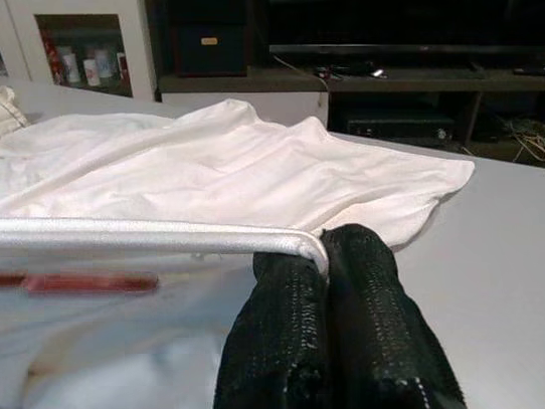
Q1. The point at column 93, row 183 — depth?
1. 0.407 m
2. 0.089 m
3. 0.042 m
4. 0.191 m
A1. 1

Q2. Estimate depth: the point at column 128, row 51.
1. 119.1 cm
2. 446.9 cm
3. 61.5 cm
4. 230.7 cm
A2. 1

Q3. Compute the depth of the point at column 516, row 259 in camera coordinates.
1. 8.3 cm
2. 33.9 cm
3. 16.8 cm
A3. 2

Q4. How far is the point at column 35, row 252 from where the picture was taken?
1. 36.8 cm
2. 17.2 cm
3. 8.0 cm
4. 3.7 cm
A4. 3

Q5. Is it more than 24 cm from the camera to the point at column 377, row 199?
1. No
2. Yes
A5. 2

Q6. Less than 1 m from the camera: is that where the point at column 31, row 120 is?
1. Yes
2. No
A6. 1

